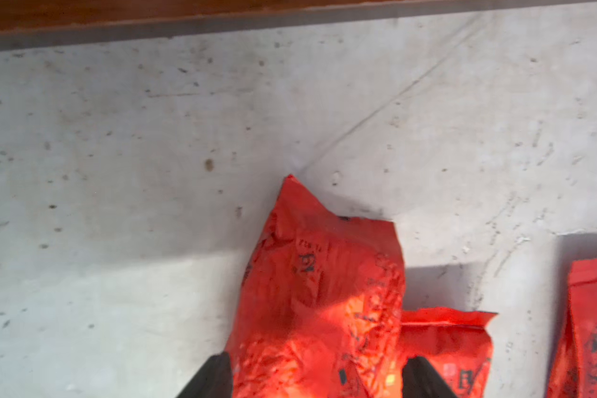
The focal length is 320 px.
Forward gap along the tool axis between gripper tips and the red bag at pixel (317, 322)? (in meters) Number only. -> 0.015
